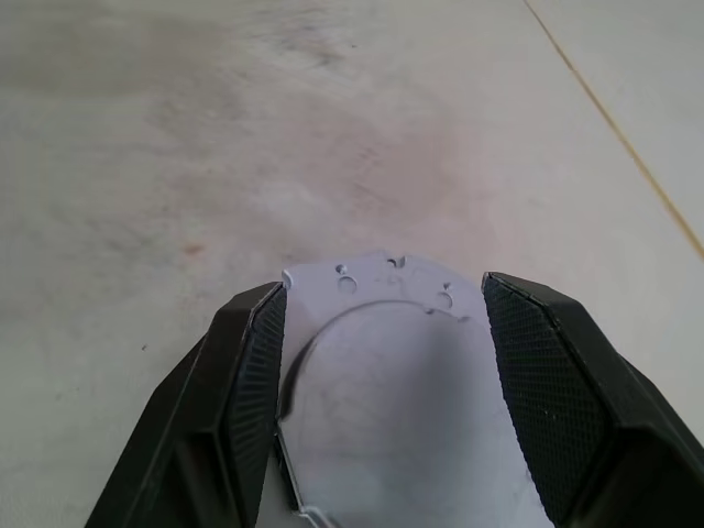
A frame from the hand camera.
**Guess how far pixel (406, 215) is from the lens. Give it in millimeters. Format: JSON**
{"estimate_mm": 174}

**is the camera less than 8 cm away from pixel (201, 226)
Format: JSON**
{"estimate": false}

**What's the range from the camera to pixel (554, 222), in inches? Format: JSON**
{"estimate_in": 7.4}

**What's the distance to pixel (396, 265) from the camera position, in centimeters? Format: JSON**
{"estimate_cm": 11.4}

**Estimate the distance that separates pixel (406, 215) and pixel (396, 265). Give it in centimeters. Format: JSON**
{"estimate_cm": 6.4}

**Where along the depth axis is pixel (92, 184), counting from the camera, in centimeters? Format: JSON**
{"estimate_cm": 15.0}

